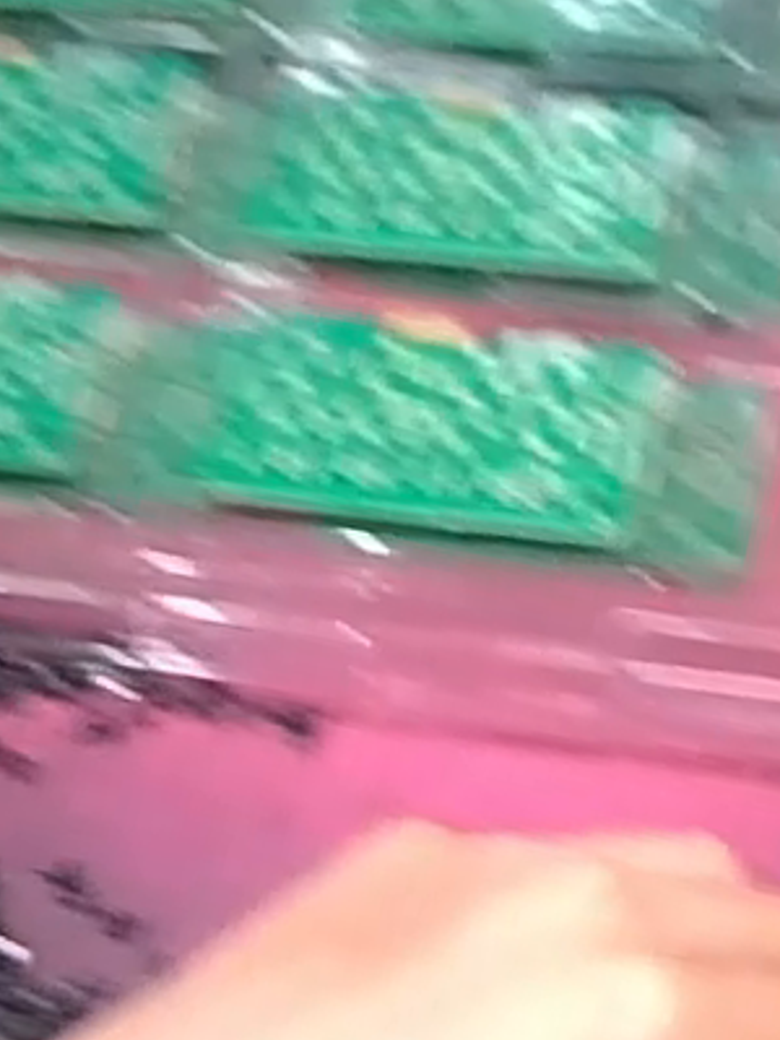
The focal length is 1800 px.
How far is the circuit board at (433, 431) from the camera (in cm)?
38.4
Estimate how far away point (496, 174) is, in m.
0.415
